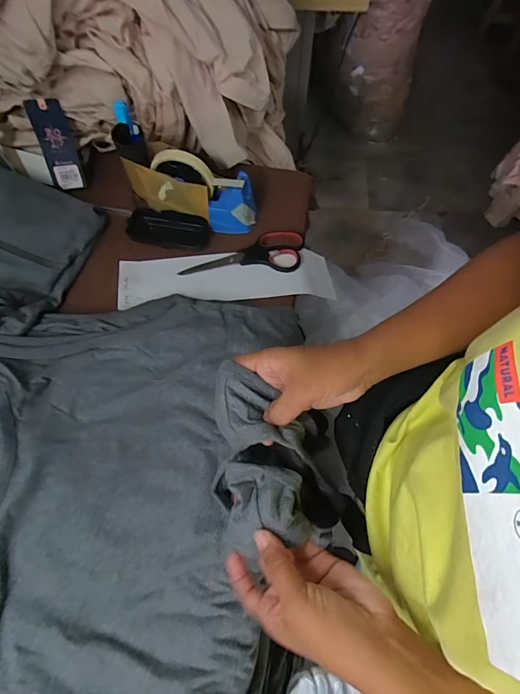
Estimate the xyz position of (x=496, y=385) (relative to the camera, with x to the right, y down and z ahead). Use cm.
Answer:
(12.6, 2.1, 20.4)

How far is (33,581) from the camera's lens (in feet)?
1.24

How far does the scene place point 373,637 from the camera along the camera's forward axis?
244 millimetres

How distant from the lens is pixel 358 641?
0.790 ft

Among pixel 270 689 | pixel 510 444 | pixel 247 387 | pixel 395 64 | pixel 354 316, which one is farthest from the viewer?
pixel 395 64

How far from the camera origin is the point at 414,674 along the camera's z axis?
23.6cm

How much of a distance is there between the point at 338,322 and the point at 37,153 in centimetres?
57.8

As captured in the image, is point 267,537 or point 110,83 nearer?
point 267,537

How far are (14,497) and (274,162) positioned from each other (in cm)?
66.1

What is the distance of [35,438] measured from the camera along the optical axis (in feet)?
1.41

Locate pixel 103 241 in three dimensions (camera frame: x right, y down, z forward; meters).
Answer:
(-0.232, -0.156, 0.566)

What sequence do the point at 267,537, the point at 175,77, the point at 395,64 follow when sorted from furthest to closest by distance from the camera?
the point at 395,64, the point at 175,77, the point at 267,537

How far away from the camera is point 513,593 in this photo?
0.17 meters

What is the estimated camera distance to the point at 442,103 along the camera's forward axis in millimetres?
1637

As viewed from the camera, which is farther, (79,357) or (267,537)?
(79,357)

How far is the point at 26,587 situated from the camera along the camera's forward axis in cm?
37.6

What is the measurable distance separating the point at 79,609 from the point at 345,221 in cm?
150.0

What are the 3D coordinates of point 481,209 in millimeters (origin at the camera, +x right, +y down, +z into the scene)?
(887, -552, 1533)

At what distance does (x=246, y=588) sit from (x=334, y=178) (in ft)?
5.39

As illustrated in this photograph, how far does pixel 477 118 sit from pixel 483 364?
196.5 cm

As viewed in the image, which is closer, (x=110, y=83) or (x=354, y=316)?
(x=110, y=83)

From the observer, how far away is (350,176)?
5.404 feet

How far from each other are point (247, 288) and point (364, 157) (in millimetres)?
1461
